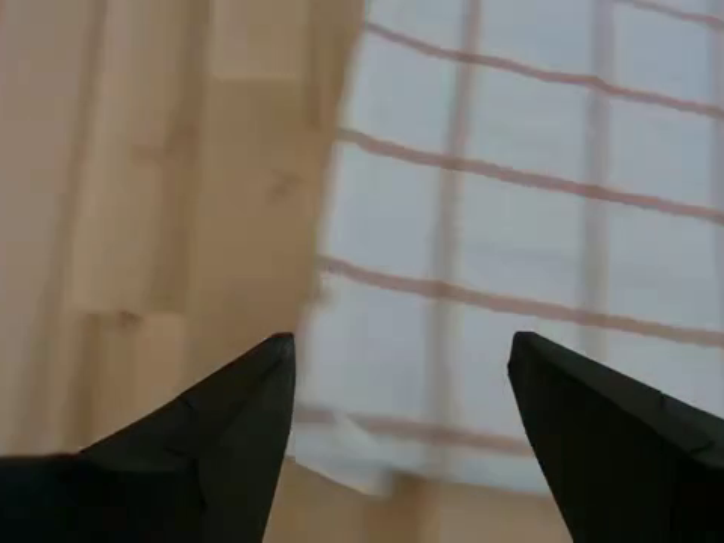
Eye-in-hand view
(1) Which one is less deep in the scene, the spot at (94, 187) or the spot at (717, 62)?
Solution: the spot at (94, 187)
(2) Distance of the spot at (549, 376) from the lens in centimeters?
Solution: 8.8 centimeters
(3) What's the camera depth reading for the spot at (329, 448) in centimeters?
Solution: 17.7 centimeters
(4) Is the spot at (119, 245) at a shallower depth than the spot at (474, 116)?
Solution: yes
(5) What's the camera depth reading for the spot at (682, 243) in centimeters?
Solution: 21.8 centimeters
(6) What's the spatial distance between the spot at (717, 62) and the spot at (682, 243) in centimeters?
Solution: 11.4 centimeters
